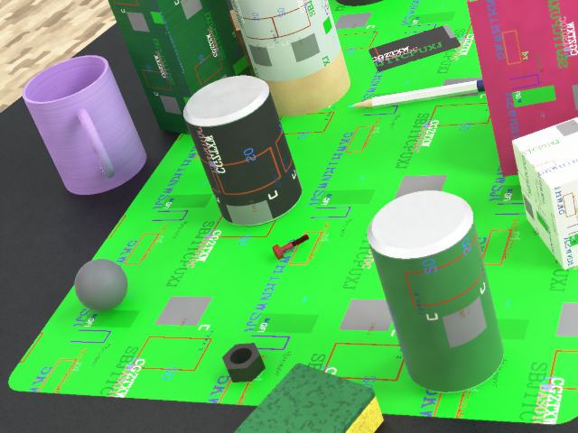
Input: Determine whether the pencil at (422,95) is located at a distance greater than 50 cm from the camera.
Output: Yes
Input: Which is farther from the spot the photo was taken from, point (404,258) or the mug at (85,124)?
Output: mug at (85,124)
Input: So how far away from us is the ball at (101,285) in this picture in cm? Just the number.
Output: 87.5
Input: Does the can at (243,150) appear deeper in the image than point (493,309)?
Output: Yes
